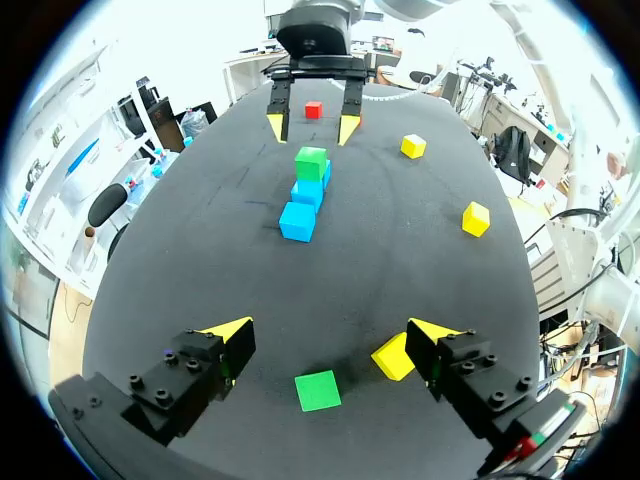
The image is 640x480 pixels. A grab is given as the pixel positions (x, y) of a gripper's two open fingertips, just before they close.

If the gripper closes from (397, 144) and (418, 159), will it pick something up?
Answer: Yes

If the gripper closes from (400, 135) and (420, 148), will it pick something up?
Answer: No

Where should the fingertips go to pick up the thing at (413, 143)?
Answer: [[399, 141], [427, 160]]

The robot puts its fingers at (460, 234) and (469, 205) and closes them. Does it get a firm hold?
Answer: Yes

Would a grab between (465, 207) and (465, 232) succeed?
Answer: Yes

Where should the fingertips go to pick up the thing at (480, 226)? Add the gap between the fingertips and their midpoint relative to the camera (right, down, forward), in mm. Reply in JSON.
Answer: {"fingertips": [[457, 215], [486, 230]], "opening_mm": 52, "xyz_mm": [199, -30, 242]}

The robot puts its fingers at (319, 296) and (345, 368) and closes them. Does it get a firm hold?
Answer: No

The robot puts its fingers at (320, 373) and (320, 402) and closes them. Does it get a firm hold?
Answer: No

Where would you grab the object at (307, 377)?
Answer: [[289, 393], [348, 381]]

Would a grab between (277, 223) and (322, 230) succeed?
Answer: Yes

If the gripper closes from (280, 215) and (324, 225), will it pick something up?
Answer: Yes

